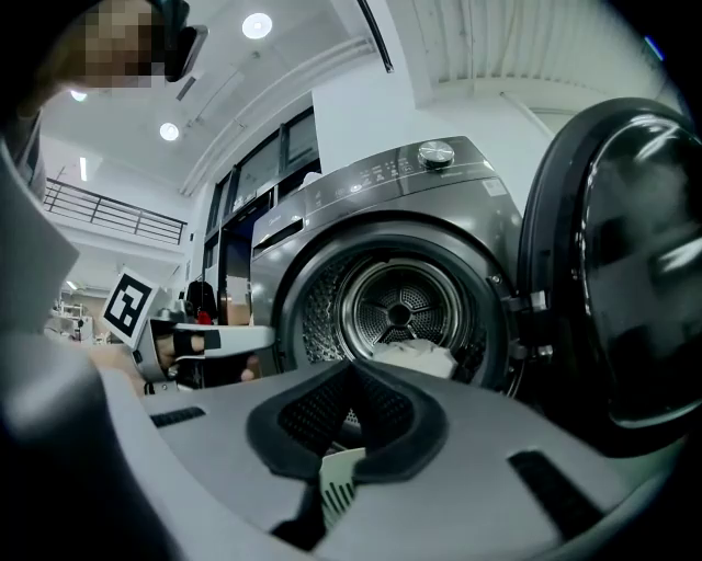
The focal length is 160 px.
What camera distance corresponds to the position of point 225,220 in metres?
2.794

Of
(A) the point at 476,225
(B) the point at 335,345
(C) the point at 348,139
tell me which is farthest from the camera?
(C) the point at 348,139

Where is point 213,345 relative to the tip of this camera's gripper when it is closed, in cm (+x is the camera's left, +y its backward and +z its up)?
(12.1, -1.7, -1.1)

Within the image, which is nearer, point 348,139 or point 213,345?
point 213,345

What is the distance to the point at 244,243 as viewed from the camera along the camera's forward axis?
3.236 m

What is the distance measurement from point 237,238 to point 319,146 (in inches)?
105.00

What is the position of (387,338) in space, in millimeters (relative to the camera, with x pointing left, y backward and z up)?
(-169, -699, -267)

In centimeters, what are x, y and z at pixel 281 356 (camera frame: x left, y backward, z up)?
(15.2, -33.4, -17.6)

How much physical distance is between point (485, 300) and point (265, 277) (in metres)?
0.432

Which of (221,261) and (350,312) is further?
(221,261)

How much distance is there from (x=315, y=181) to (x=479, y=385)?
0.511m

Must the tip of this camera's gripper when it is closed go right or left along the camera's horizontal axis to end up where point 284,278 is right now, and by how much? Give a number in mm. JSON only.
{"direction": "left", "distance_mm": 131}

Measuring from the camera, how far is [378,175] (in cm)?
28.1

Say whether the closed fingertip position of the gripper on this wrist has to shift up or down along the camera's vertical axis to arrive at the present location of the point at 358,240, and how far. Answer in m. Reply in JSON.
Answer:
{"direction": "up", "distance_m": 0.122}

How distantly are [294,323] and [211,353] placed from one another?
0.217 m

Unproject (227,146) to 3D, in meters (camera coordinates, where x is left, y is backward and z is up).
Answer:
(2.906, -2.764, 3.147)

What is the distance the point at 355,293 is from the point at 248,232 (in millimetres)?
3283

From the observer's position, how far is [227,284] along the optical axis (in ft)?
9.128

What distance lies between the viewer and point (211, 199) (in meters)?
3.481

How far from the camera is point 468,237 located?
21.8 centimetres

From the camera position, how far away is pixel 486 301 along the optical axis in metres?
0.210

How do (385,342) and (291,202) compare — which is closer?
(291,202)

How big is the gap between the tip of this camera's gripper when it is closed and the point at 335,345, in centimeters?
63.9

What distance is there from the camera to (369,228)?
0.290 meters

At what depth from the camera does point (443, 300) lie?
62.7 centimetres

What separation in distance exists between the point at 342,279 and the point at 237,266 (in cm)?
321.2

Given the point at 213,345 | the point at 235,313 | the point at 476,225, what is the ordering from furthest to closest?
the point at 235,313 > the point at 476,225 > the point at 213,345
